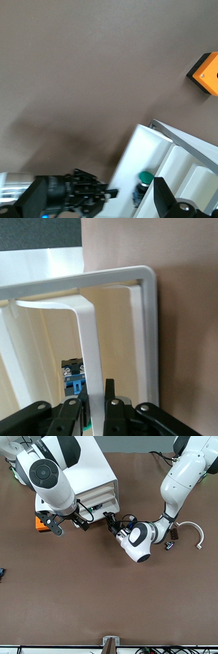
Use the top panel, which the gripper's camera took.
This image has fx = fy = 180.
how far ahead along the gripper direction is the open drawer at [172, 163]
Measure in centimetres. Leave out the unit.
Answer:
16.0
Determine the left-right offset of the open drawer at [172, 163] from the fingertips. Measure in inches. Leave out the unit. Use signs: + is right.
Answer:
+4.8
